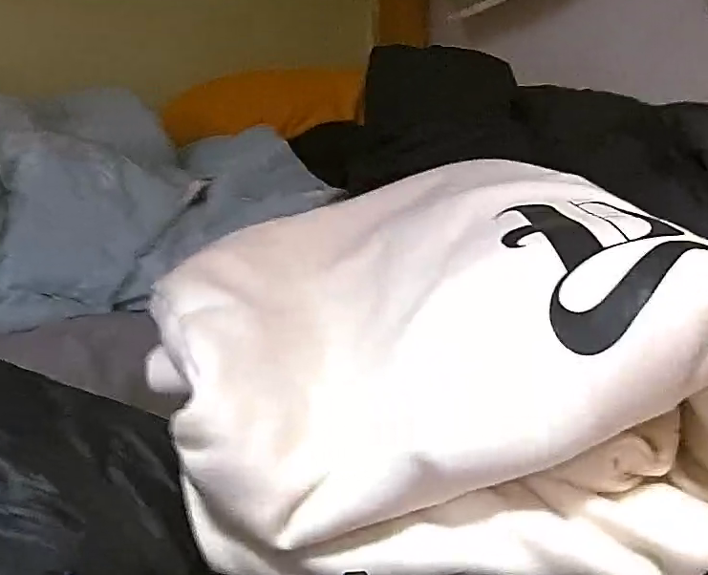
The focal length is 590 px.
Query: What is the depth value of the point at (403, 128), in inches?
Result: 24.5
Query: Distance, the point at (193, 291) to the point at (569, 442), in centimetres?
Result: 16.6
